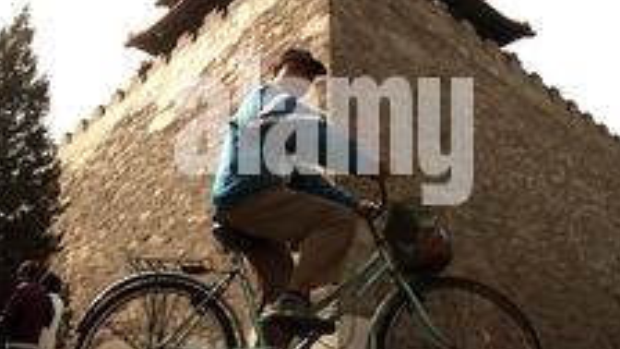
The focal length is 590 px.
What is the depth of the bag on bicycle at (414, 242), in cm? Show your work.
Edges: (409, 203), (409, 274)
True size: about 29.7 cm
Size in pixels = 274 - 203 = 71 px
Depth = focal length * true size / size in pixels = 590 * 29.7 / 71 = 246.8 cm
